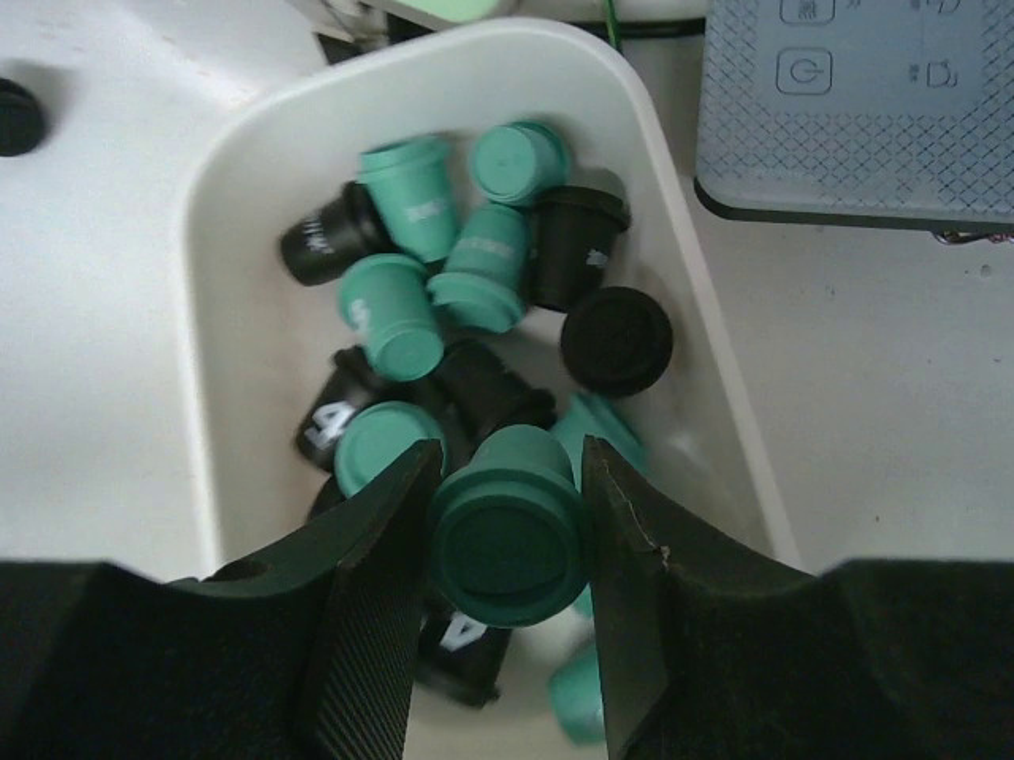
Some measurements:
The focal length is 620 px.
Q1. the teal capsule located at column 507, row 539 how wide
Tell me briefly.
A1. The breadth of the teal capsule located at column 507, row 539 is about 2.8cm.

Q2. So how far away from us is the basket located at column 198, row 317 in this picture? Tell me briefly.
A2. The z-distance from the camera to the basket located at column 198, row 317 is 19.8cm.

